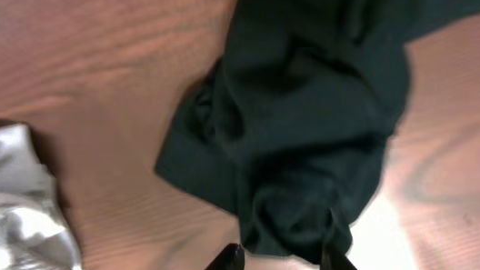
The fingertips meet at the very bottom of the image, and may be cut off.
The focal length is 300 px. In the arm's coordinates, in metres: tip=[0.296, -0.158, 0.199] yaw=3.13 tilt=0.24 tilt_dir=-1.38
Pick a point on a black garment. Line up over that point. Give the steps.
Black garment: at (283, 128)
Where the gripper would land: (284, 147)
Gap right in the image ≈ -0.001 m
Gap up in the image ≈ 0.018 m
Image right, in the arm's axes = (cos(yaw), sin(yaw)) = (cos(3.13), sin(3.13)) = (-1.000, 0.012)
Image up, in the arm's axes = (-sin(yaw), cos(yaw)) = (-0.012, -1.000)
Move = gap right · image right + gap up · image up = -0.001 · (-1.000, 0.012) + 0.018 · (-0.012, -1.000) = (0.001, -0.018) m
Target = tip + move = (0.296, -0.158) + (0.001, -0.018) = (0.297, -0.176) m
Length of the move = √(0.001² + (-0.018)²) = 0.018 m
Already lined up (within 0.02 m)? 0.018 < 0.02, so yes
